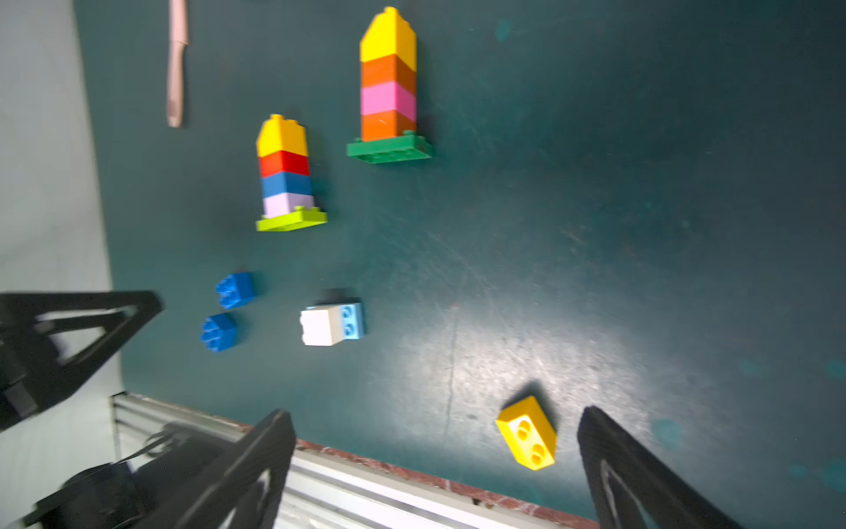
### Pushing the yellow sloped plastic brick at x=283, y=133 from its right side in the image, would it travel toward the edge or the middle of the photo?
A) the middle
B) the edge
B)

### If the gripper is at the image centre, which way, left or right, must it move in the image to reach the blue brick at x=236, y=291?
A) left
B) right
A)

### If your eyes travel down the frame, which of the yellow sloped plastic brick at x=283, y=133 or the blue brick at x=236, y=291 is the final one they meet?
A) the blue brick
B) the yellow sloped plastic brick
A)

